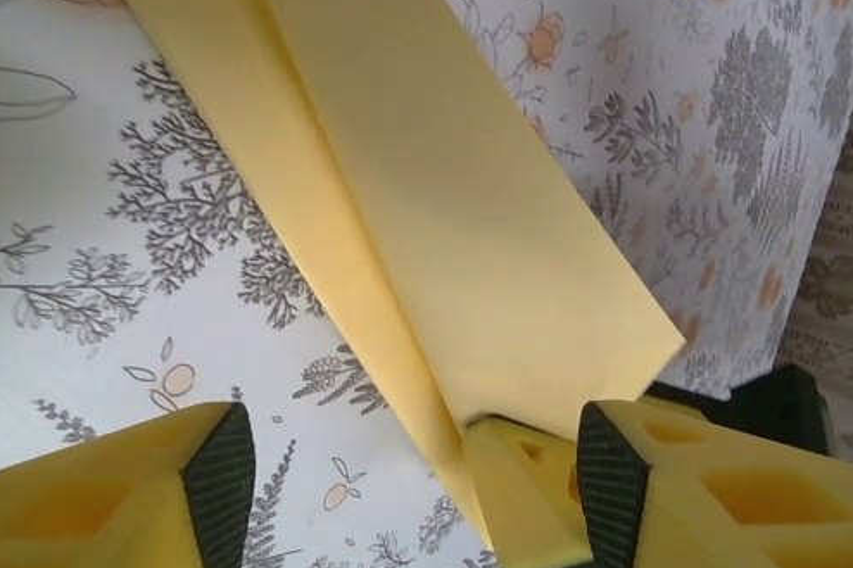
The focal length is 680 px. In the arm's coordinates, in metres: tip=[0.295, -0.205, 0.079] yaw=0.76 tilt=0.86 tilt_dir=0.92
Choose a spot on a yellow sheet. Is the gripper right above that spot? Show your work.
Yellow sheet: at (472, 280)
Going straight down, the gripper lands at: (170, 291)
Offset right in the image: about 0.048 m
Offset up in the image: about -0.003 m
Image right, in the arm's axes = (cos(yaw), sin(yaw)) = (cos(0.76), sin(0.76)) = (0.725, 0.689)
Image up, in the arm's axes = (-sin(yaw), cos(yaw)) = (-0.689, 0.725)
Move = offset right * image right + offset up * image up = 0.048 * (0.725, 0.689) + (-0.003) * (-0.689, 0.725) = (0.037, 0.031) m
Goal = tip + move = (0.295, -0.205) + (0.037, 0.031) = (0.332, -0.174) m
Distance to move = sqrt(0.037^2 + 0.031^2) = 0.048 m
Lined up (within 0.02 m)? 0.048 >= 0.02, so no
